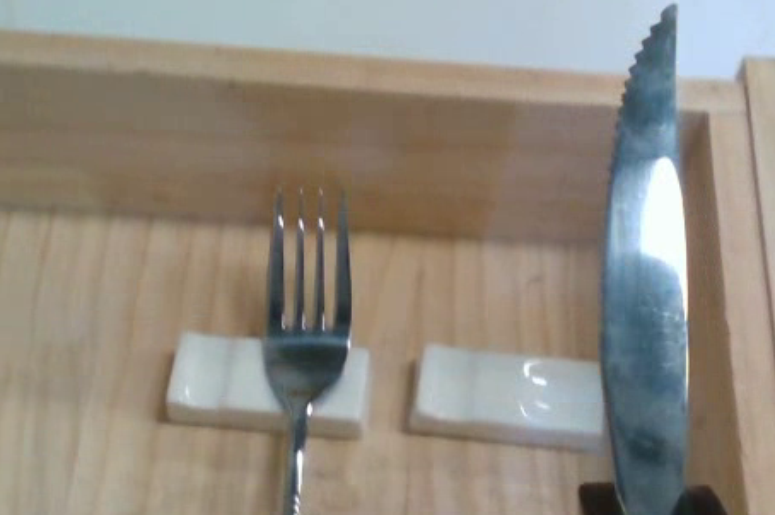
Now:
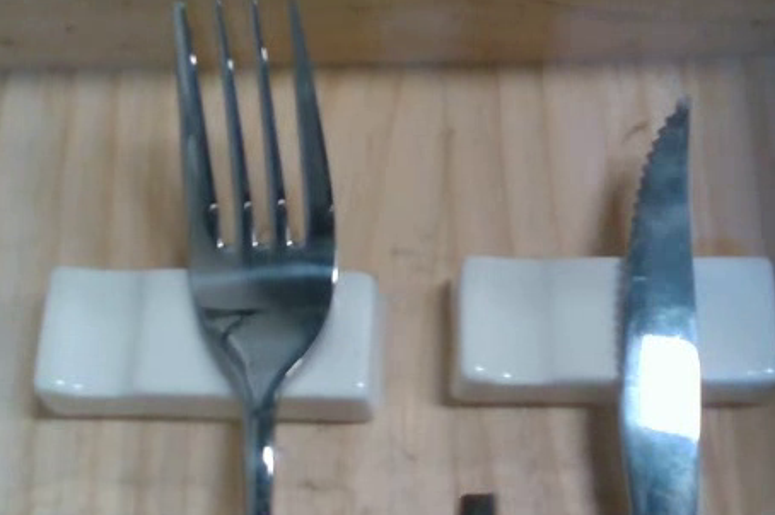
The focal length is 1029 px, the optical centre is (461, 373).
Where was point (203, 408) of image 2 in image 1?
[262, 421]
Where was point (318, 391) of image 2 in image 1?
[332, 415]
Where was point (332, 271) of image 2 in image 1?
[347, 344]
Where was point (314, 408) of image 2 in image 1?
[329, 425]
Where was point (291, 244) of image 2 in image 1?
[324, 329]
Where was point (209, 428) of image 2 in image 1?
[261, 437]
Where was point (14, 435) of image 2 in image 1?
[144, 430]
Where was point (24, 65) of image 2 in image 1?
[166, 212]
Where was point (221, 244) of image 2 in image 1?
[284, 325]
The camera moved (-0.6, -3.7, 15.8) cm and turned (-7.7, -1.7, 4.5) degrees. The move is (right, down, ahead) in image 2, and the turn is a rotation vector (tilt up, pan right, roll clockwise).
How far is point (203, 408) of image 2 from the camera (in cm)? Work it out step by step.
In image 1: (262, 421)
Lens distortion: small
Without the rotation = (262, 421) rotated by (7.7, 1.7, -4.5) degrees = (292, 297)
Shift in y = 297 - 408 = -111 px
Pixels from centre = 297 - 373 = -76 px
Depth = (focal length * move down - pixels from centre * move ahead) / shift = (1029 * (-3.7) - (-76) * 15.8) / (-111) = (-3807.3 - (-1200.8)) / (-111) = -2606.5 / (-111) = 23.5 cm
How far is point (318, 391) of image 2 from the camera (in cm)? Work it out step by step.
In image 1: (332, 415)
Lens distortion: small
Without the rotation = (332, 415) rotated by (7.7, 1.7, -4.5) degrees = (361, 285)
Shift in y = 285 - 391 = -106 px
Pixels from centre = 285 - 373 = -88 px
Depth = (focal length * move down - pixels from centre * move ahead) / shift = (1029 * (-3.7) - (-88) * 15.8) / (-106) = (-3807.3 - (-1390.4)) / (-106) = -2416.9 / (-106) = 22.8 cm
